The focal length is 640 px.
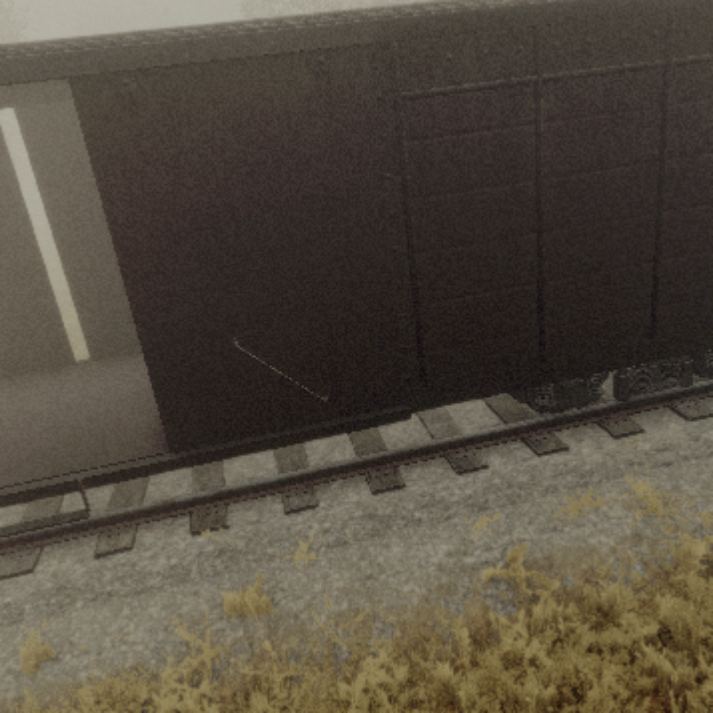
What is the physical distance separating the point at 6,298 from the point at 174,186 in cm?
456

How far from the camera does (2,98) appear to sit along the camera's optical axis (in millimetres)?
7701

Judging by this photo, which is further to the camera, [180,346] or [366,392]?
[366,392]

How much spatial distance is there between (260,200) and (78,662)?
447 cm

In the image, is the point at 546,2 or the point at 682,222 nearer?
the point at 546,2

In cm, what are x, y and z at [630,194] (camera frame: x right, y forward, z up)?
(276, 638, 162)

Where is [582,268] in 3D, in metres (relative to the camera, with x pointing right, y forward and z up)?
(2.33, 6.55, 0.90)

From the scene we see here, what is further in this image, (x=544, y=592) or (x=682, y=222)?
(x=682, y=222)

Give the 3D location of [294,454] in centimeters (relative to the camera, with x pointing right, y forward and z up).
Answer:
(-81, 841, -129)

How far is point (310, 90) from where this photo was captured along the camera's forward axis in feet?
17.8

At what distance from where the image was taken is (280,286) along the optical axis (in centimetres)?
594

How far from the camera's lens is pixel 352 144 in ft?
18.6

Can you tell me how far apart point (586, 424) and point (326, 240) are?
4.40 meters

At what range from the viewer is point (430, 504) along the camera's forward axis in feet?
23.5

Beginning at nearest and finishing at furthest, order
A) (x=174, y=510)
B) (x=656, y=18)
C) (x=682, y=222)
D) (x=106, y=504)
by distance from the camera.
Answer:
(x=656, y=18) < (x=682, y=222) < (x=174, y=510) < (x=106, y=504)

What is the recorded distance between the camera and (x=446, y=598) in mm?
6093

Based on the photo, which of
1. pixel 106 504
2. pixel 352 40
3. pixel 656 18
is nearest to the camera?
pixel 352 40

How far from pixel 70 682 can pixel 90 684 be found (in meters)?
0.18

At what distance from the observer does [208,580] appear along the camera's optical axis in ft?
21.7

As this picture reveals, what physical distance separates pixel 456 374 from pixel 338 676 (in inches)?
122

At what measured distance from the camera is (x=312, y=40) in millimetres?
5187

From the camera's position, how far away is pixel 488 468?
760cm

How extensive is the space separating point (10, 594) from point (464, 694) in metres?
4.68
